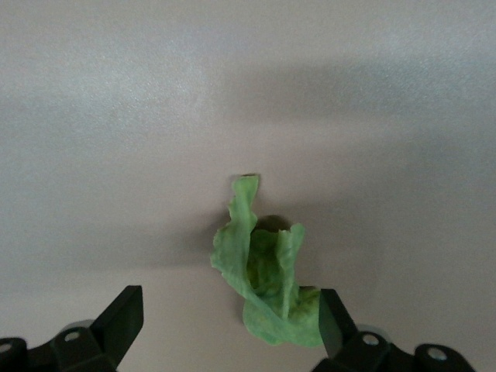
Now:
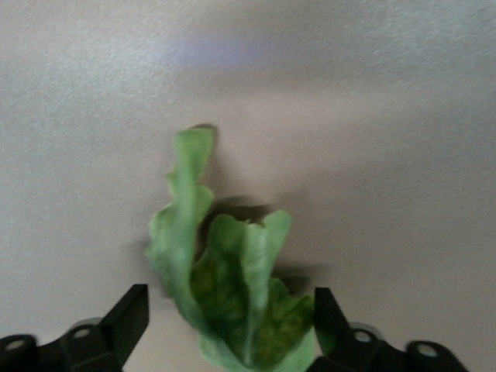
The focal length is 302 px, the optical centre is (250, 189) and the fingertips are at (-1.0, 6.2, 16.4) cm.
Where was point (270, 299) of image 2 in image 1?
[294, 283]
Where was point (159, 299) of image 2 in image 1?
[204, 280]
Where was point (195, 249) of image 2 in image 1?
[248, 251]
